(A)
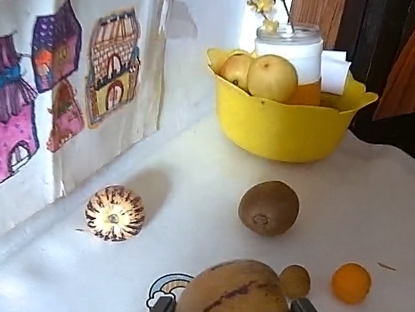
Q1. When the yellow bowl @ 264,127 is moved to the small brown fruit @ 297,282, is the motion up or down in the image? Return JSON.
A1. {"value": "down"}

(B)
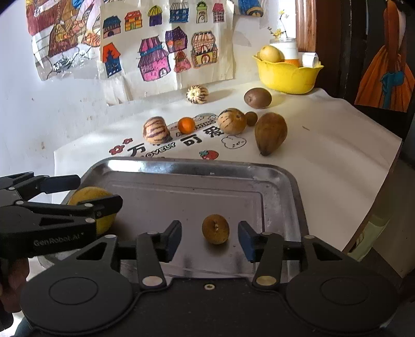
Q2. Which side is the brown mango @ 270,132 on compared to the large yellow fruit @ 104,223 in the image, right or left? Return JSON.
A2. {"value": "right"}

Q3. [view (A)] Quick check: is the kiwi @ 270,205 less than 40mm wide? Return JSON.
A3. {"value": false}

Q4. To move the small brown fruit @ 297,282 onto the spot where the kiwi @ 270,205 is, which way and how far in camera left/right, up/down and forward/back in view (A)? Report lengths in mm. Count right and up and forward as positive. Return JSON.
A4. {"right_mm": -18, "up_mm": 63, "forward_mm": 50}

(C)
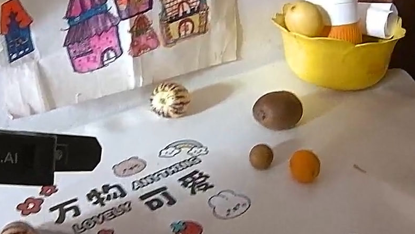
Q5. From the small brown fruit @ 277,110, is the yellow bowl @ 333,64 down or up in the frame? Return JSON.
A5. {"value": "up"}

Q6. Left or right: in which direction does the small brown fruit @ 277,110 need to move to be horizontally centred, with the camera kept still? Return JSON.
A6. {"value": "left"}

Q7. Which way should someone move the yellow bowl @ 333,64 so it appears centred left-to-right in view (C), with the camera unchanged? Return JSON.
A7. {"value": "left"}

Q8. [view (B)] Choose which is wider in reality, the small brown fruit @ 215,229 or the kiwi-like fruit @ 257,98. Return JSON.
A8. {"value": "kiwi-like fruit"}

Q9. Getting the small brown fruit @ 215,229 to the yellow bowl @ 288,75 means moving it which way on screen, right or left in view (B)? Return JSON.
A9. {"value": "right"}

